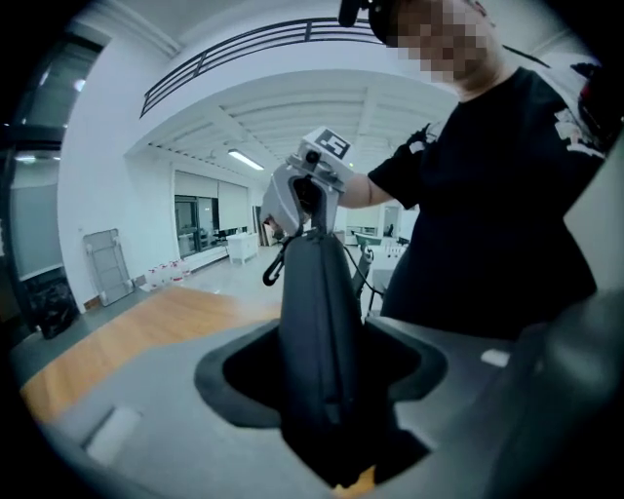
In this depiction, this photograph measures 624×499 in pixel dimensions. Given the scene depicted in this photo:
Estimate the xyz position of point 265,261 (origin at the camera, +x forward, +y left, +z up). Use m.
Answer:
(3.815, 1.454, -0.384)

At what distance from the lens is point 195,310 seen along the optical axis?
1.537 feet

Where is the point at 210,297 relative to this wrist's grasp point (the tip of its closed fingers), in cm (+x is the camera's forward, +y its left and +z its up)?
(46.1, 51.5, -18.0)

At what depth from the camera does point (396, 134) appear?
189.8 centimetres

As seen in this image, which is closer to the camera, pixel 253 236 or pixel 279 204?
pixel 279 204

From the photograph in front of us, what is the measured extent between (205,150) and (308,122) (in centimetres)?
211.5

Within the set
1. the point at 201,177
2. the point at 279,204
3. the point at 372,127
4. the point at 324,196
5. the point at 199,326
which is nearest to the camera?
the point at 279,204

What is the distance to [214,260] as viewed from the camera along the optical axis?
137.61 inches

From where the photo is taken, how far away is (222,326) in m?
0.418

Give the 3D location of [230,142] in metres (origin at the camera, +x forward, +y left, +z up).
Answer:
(2.059, 1.585, 1.864)

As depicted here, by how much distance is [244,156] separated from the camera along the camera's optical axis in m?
2.098

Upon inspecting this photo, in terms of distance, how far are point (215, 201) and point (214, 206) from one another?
5.69 inches

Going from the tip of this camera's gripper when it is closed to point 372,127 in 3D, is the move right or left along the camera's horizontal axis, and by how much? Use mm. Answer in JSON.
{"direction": "right", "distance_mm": 793}

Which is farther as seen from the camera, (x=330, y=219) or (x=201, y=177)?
(x=201, y=177)

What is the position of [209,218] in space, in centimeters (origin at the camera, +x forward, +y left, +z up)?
(347.3, 304.9, 79.2)

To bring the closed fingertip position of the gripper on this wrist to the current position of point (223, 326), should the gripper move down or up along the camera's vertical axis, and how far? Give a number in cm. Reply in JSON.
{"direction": "down", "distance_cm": 21.8}

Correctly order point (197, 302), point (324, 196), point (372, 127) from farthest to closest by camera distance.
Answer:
point (372, 127) → point (197, 302) → point (324, 196)

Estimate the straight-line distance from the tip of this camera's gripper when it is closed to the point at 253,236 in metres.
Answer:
4.160

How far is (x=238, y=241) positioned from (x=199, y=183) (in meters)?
1.797

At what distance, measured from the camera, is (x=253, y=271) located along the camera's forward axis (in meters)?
3.216

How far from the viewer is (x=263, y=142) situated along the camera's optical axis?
7.291ft

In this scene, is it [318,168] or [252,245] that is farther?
[252,245]

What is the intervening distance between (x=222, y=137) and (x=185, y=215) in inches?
83.13

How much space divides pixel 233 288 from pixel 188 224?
84.01 inches

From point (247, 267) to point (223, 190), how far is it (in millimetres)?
2385

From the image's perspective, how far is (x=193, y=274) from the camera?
2.744m

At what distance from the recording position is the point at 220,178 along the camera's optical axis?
331.3cm
